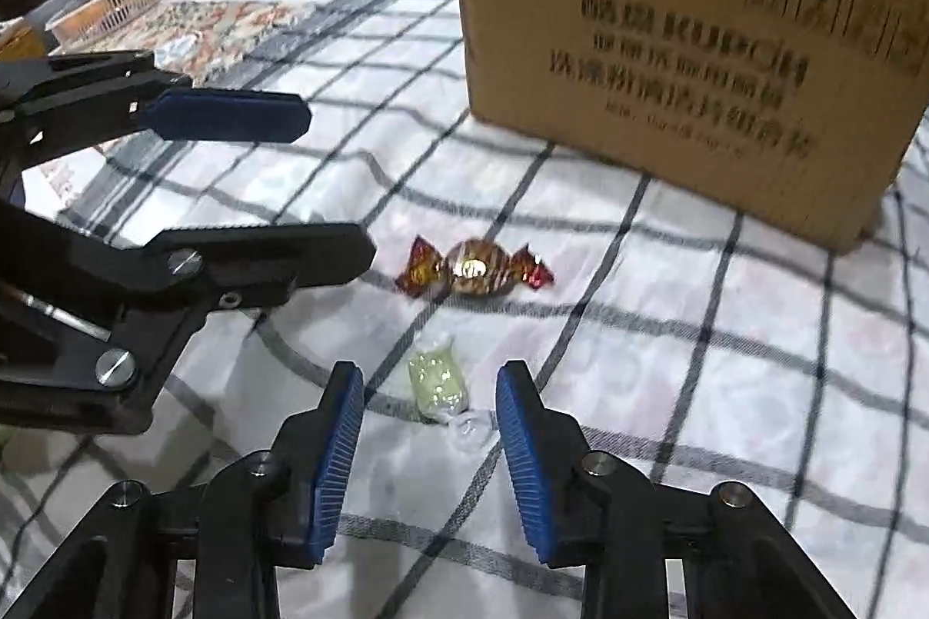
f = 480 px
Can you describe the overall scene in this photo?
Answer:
Black robotic grippers with blue pads reach over a white cloth with a dark checked pattern. Two wrapped candies lie on the cloth, and a brown cardboard box with printed writing stands behind them. Part of a floral-patterned fabric shows in the background.
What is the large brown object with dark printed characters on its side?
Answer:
It is a cardboard box.
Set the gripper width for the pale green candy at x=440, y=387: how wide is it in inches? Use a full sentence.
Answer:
Side to side, the width of the pale green candy at x=440, y=387 is about 0.8 inches.
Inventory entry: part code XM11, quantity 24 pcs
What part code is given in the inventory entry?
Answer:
XM11
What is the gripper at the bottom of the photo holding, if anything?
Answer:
Nothing; its jaws are open.
